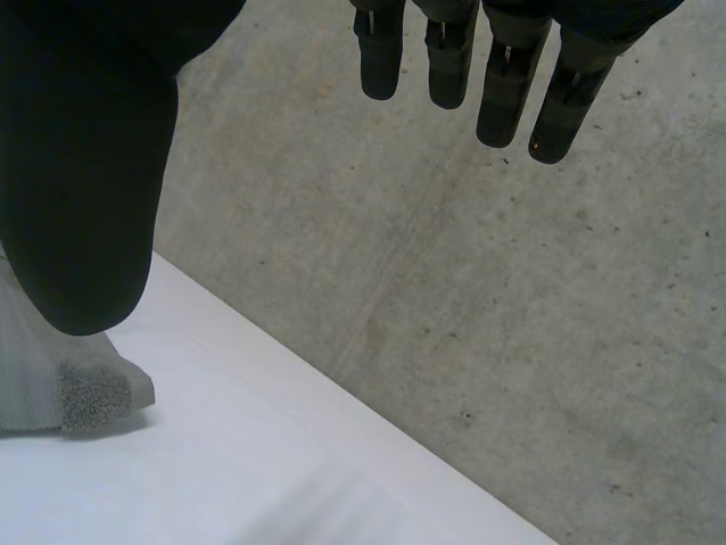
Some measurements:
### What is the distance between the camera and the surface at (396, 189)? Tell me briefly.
Depth: 703 mm.

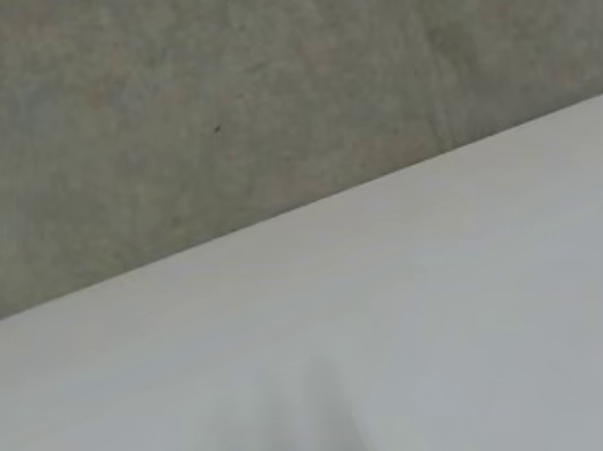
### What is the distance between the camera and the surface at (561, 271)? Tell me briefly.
Depth: 463 mm.

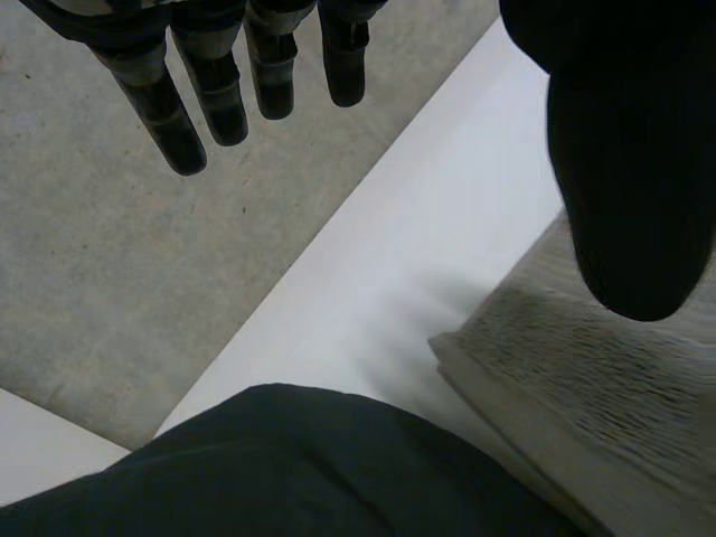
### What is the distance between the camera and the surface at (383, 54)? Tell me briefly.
Depth: 613 mm.

